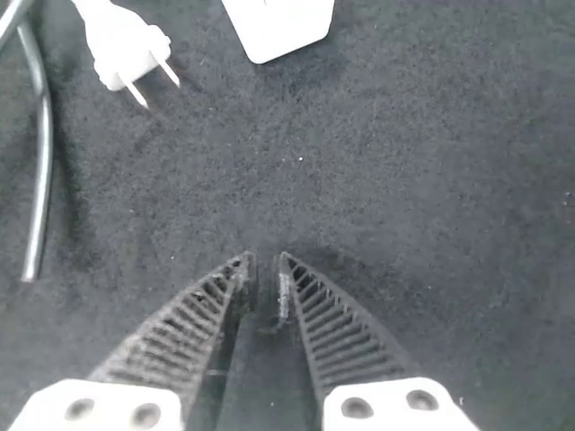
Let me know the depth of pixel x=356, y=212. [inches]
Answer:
5.4 inches
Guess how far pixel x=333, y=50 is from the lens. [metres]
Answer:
0.142 metres
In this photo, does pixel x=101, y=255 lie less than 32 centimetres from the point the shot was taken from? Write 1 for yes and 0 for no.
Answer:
1
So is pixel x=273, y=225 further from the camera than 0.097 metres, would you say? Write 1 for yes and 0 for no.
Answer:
1
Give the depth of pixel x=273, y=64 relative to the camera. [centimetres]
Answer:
14.0 centimetres
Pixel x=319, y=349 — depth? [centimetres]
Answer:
8.9 centimetres
